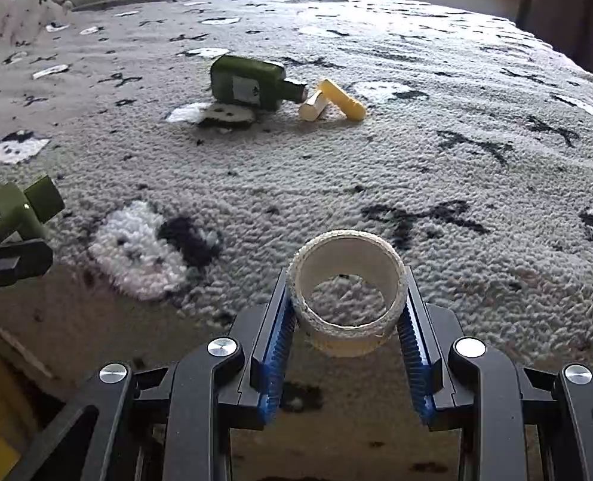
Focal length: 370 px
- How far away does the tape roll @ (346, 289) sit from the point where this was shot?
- Depth: 8.0 in.
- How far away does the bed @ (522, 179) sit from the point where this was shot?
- Depth: 11.0 in.
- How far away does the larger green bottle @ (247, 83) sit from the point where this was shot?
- Depth: 13.9 in.
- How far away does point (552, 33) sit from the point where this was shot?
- Depth: 46.4 in.
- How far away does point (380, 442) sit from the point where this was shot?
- Depth: 7.9 in.
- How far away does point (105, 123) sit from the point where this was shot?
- Depth: 13.7 in.
